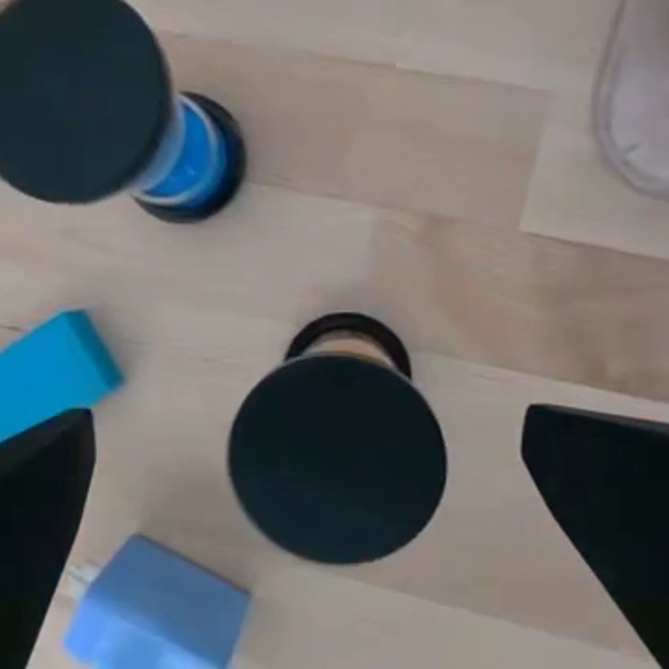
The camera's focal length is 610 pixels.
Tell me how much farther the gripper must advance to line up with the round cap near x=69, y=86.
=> ~4.1 centimeters.
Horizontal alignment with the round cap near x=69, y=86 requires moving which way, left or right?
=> Left.
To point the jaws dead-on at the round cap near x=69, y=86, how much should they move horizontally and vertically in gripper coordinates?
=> Left: 5.1 centimeters; up: 6.0 centimeters.
